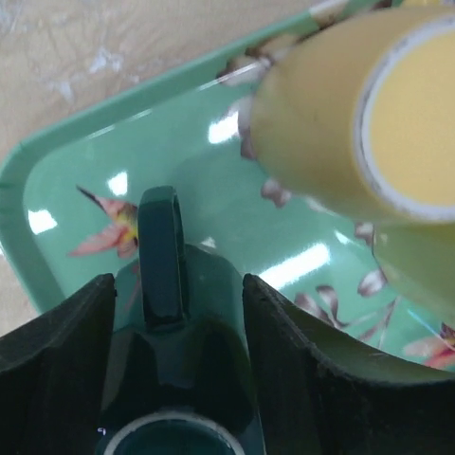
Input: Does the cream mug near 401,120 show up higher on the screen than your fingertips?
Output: Yes.
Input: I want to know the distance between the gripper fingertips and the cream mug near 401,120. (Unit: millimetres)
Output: That's about 92 millimetres.
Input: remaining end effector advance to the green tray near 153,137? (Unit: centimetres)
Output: Close to 9.9 centimetres.
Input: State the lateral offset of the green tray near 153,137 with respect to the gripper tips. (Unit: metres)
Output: 0.013 metres left or so.
